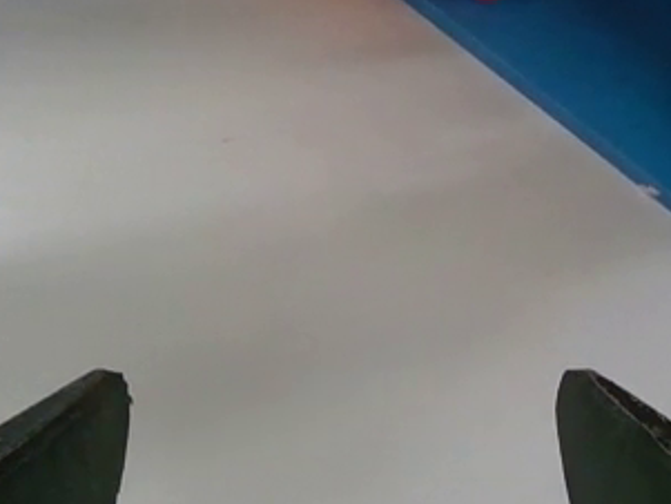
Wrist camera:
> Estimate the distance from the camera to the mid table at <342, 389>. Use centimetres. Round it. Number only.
43
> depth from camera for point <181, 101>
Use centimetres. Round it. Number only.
48
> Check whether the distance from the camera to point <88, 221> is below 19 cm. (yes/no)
no
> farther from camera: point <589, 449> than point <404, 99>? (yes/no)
no
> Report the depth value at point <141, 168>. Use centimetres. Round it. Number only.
45
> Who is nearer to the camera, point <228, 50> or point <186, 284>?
point <186, 284>
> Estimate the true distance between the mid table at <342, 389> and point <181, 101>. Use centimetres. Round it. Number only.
18
